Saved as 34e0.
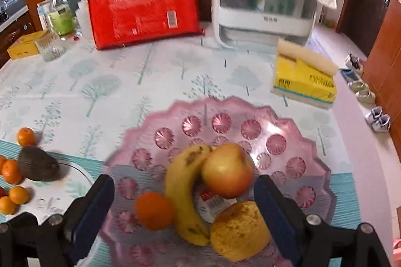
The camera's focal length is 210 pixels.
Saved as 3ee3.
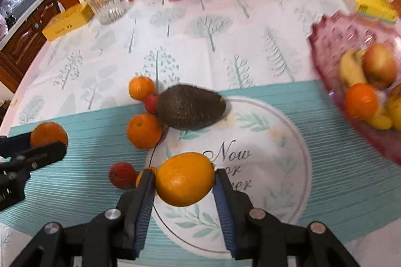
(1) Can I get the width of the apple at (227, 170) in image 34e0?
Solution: I'd put it at 6.2 cm.
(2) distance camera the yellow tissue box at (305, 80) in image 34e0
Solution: It's about 34.3 cm away.
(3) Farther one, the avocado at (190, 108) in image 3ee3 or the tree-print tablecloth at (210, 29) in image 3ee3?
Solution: The tree-print tablecloth.
